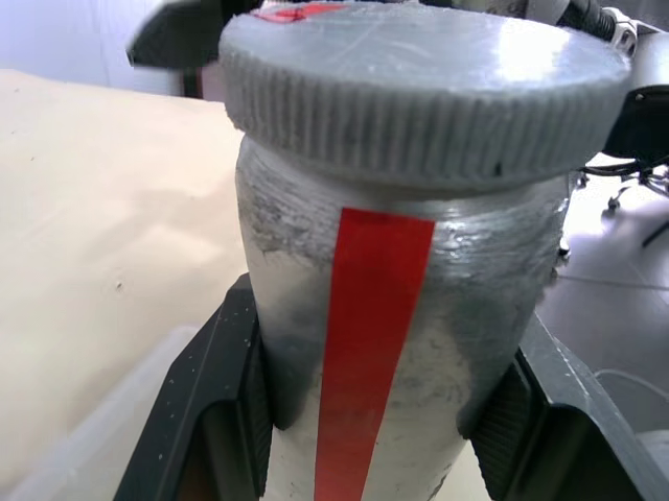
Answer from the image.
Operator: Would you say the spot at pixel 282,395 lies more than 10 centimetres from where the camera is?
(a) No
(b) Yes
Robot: a
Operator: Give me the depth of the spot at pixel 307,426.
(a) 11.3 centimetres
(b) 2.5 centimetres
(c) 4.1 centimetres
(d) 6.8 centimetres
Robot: d
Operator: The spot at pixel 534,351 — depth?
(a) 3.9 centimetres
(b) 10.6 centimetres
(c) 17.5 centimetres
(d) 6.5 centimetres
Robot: d
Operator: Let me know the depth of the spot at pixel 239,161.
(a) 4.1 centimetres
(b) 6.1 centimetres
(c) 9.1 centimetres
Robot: b
